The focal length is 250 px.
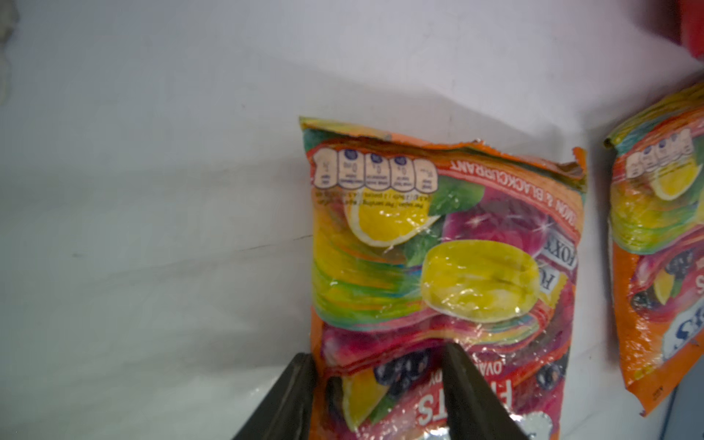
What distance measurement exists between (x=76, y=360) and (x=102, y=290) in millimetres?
24

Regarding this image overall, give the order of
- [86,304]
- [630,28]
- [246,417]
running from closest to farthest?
[86,304] → [246,417] → [630,28]

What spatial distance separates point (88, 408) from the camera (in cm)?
8.4

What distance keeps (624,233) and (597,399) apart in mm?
123

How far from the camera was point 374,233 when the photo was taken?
71 millimetres

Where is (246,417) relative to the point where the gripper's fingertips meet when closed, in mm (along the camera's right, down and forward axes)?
(-48, 25, 6)

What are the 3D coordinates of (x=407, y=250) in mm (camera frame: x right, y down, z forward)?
(14, 9, 75)

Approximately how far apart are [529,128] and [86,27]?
166mm

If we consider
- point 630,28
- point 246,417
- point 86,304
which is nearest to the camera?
point 86,304

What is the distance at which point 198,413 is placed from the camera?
3.74 inches

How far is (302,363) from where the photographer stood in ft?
0.264

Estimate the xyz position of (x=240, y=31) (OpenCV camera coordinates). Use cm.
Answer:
(-4.0, -5.8, 8.1)

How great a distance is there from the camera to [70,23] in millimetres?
69

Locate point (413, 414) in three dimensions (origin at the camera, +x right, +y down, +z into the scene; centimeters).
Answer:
(1.6, 5.7, 7.8)

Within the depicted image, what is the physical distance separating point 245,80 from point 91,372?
105mm

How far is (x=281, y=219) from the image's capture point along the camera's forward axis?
0.094m

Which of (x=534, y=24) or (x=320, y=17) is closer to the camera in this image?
(x=320, y=17)

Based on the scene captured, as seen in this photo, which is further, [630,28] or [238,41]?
[630,28]

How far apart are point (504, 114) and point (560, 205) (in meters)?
0.045

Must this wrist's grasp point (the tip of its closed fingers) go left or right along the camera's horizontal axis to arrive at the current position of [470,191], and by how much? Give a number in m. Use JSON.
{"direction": "right", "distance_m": 0.035}

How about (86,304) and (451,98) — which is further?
(451,98)

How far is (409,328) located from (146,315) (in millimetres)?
89

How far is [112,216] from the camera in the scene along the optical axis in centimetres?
7.7

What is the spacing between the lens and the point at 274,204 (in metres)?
0.092

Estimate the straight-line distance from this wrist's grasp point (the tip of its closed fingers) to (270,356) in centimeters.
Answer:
3.8

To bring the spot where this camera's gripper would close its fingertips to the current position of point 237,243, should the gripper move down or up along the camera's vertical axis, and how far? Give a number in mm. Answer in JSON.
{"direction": "up", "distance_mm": 43}

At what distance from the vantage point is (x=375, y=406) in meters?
0.074
